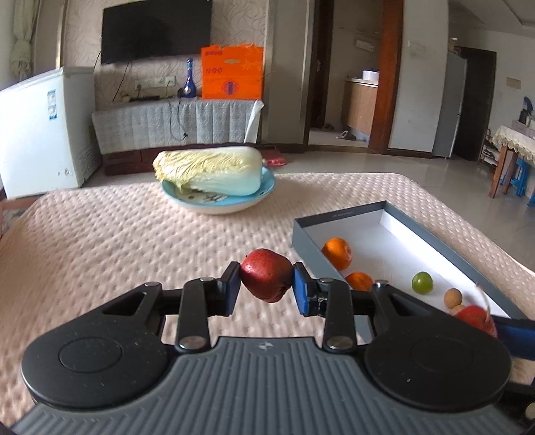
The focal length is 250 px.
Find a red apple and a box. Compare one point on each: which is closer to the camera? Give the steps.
Red apple: at (266, 272), depth ≈ 13.2 cm
Box: at (233, 73), depth ≈ 147.0 cm
Comparison: 13.2 < 147.0
Answer: red apple
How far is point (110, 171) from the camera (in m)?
1.608
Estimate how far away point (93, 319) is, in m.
0.060
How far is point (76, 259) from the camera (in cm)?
26.9
